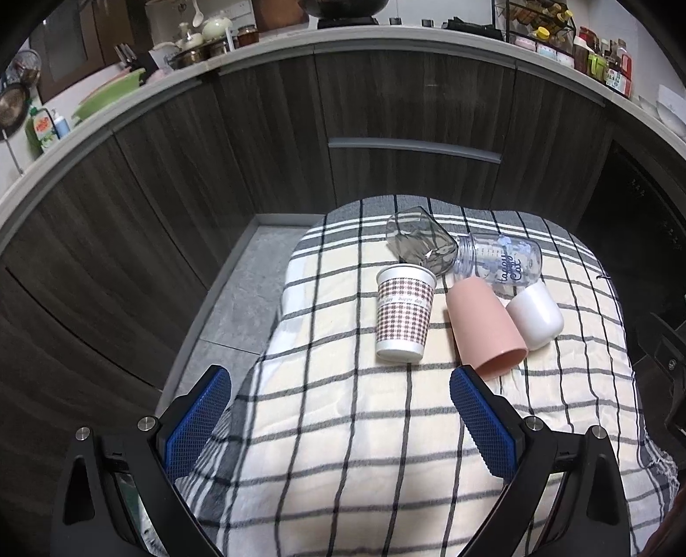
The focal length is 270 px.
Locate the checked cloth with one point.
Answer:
(343,453)

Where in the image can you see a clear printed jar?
(500, 263)

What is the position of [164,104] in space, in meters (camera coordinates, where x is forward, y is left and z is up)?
(0.519, 0.508, 0.510)

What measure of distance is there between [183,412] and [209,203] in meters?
0.927

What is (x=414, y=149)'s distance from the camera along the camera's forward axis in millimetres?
785

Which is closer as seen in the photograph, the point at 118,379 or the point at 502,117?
the point at 118,379

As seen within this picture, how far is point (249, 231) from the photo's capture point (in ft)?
3.745

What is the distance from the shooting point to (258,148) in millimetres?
888

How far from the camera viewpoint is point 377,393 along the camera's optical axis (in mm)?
270

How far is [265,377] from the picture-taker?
0.291 metres

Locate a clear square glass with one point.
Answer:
(420, 246)

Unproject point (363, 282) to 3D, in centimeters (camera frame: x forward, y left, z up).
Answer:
(36.7, -2.9, -0.6)

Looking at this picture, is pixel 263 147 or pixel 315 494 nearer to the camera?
pixel 315 494

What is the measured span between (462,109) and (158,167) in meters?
0.898

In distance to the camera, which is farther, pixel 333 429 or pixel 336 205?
pixel 336 205

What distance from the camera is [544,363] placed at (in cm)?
26.2

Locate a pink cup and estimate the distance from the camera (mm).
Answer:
[485, 327], 240 mm

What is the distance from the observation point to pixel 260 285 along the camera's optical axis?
3.320 feet

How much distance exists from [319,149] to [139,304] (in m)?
0.759

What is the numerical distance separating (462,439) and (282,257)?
38.73 inches

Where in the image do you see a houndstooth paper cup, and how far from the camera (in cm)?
[403, 313], 26.8 cm

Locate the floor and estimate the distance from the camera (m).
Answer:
(252, 292), 0.994 m

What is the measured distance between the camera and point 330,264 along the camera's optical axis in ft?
1.298
